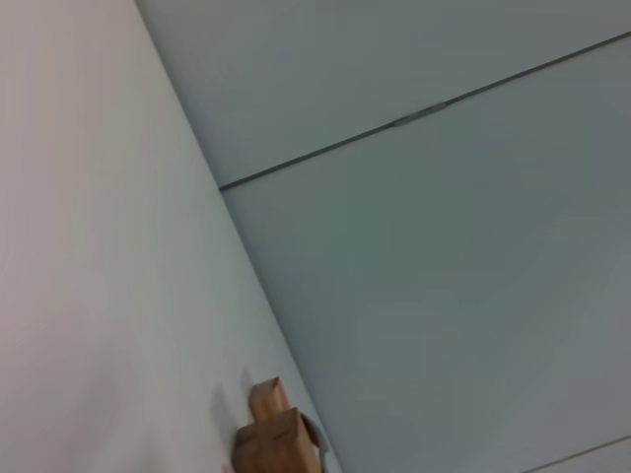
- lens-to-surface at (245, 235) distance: 53.6 centimetres
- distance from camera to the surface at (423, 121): 51.3 centimetres
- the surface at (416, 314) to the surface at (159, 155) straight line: 32.0 centimetres
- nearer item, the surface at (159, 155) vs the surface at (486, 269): The surface at (159, 155)
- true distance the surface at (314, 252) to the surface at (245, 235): 6.4 centimetres
